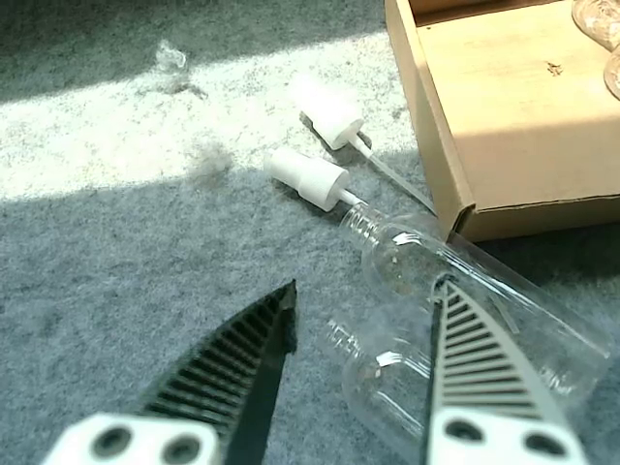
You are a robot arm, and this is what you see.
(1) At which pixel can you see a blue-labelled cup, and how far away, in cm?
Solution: I can't spot any blue-labelled cup.
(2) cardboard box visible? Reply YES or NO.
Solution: YES
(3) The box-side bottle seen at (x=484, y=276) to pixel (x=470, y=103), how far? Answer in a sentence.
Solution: The direct distance between the box-side bottle seen at (x=484, y=276) and pixel (x=470, y=103) works out to 9.7 centimetres.
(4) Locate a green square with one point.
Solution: I'd need a view that shows the green square, and this one doesn't.
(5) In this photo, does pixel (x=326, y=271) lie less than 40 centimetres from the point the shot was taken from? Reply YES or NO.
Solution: YES
